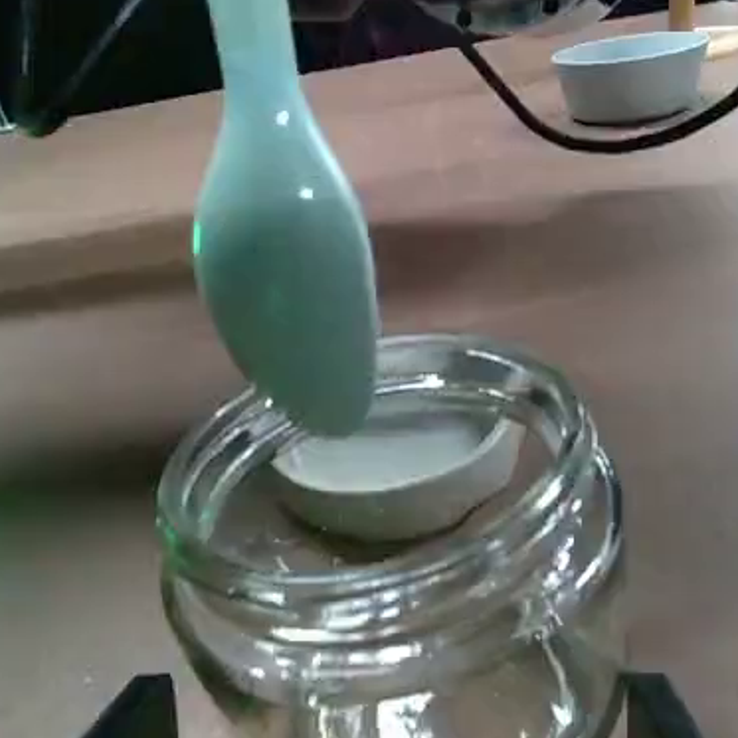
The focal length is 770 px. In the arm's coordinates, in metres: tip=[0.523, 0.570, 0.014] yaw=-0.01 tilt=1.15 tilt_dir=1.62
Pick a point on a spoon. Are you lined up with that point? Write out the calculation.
Spoon: pixel (291, 232)
Where the gripper would land if lowered vertically: (419, 725)
Offset right in the image ≈ -0.008 m
Offset up in the image ≈ 0.037 m
Image right, in the arm's axes = (cos(yaw), sin(yaw)) = (cos(-0.01), sin(-0.01)) = (1.000, -0.010)
Image up, in the arm's axes = (-sin(yaw), cos(yaw)) = (0.010, 1.000)
Move = offset right × image right + offset up × image up = -0.008 × (1.000, -0.010) + 0.037 × (0.010, 1.000) = (-0.008, 0.037) m
New position = tip + move = (0.523, 0.570) + (-0.008, 0.037) = (0.515, 0.607) m
Length of the move = √((-0.008)² + 0.037²) = 0.038 m
Lined up (within 0.02 m)? 0.038 ≥ 0.02, so no
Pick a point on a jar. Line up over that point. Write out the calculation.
Jar: pixel (408, 729)
Where the gripper would land if lowered vertically: (419, 725)
Offset right in the image ≈ 0.002 m
Offset up in the image ≈ -0.018 m
Image right, in the arm's axes = (cos(yaw), sin(yaw)) = (cos(-0.01), sin(-0.01)) = (1.000, -0.010)
Image up, in the arm's axes = (-sin(yaw), cos(yaw)) = (0.010, 1.000)
Move = offset right × image right + offset up × image up = 0.002 × (1.000, -0.010) + (-0.018) × (0.010, 1.000) = (0.002, -0.018) m
New position = tip + move = (0.523, 0.570) + (0.002, -0.018) = (0.525, 0.552) m
Length of the move = √(0.002² + (-0.018)²) = 0.018 m
Lined up before moving (within 0.02 m)? 0.018 < 0.02, so yes
